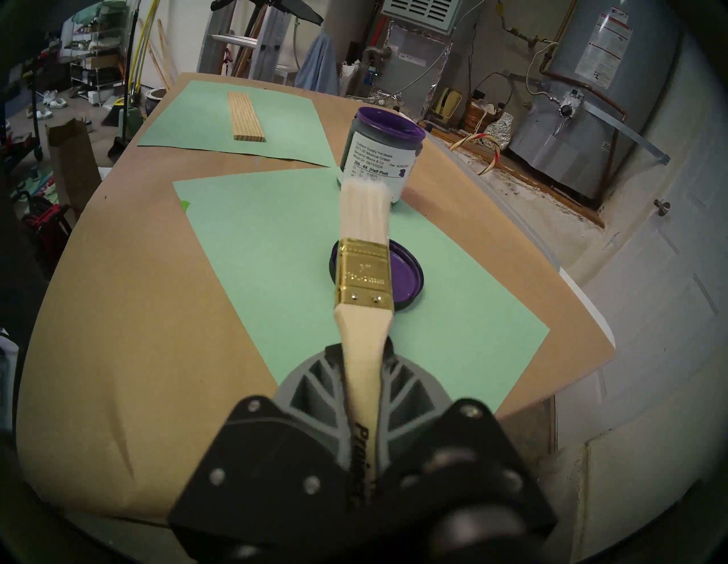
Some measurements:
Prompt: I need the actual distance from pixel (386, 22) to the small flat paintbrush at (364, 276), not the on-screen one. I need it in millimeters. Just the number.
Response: 2024

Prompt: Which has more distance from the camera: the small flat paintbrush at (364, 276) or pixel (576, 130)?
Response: pixel (576, 130)

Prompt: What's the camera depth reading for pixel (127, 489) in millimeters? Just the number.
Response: 82

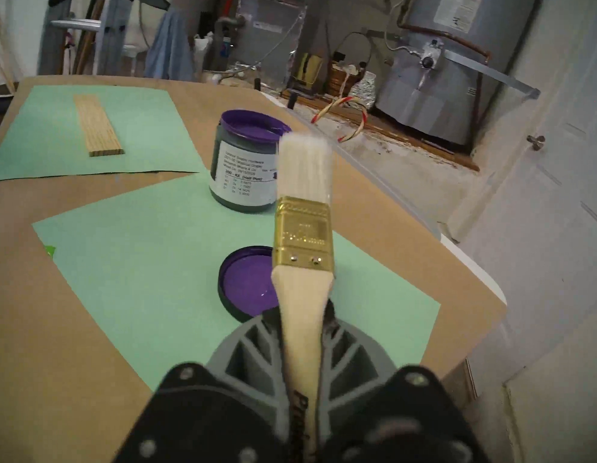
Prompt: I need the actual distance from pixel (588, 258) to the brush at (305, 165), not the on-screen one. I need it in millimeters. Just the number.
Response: 1070

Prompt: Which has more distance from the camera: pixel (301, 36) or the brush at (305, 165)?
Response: pixel (301, 36)

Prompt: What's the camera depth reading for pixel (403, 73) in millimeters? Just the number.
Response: 1482

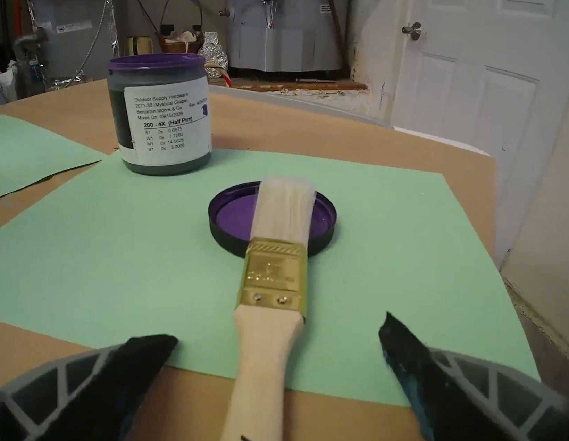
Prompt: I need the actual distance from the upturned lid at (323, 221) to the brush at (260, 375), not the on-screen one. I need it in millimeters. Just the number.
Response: 108

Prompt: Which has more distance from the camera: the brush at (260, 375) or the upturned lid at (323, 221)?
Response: upturned lid

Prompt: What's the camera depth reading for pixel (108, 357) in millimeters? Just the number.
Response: 82

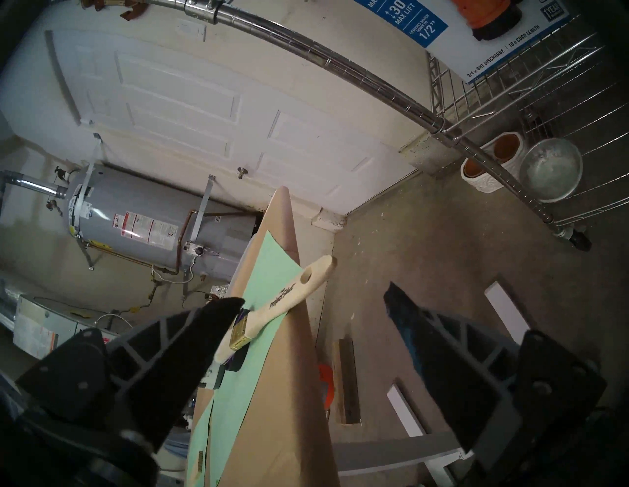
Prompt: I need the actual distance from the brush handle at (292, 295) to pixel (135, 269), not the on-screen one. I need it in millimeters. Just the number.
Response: 2409

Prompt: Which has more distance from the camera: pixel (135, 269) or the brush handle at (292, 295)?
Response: pixel (135, 269)

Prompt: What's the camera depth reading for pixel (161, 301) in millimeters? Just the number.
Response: 2005

